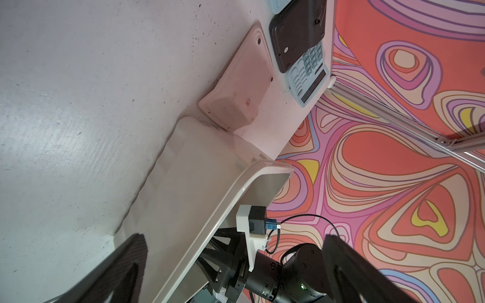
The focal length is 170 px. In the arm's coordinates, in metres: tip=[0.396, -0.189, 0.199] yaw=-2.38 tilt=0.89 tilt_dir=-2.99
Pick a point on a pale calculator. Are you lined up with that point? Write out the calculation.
Pale calculator: pixel (236, 83)
Going straight down, the gripper lands at: (115, 94)
Error right in the image ≈ 0.137 m
Error up in the image ≈ -0.038 m, after correcting for the viewing angle (in raw pixels, the point is above the landing spot)
Image right, in the arm's axes = (cos(yaw), sin(yaw)) = (cos(-2.38), sin(-2.38)) = (-0.724, -0.690)
Image up, in the arm's axes = (-sin(yaw), cos(yaw)) = (0.690, -0.724)
Move = error right × image right + error up × image up = 0.137 × (-0.724, -0.690) + (-0.038) × (0.690, -0.724) = (-0.125, -0.067) m
Goal = tip + move = (0.396, -0.189) + (-0.125, -0.067) = (0.271, -0.256) m
Distance to move = √((-0.125)² + (-0.067)²) = 0.142 m
Lined up (within 0.02 m)? 0.142 ≥ 0.02, so no
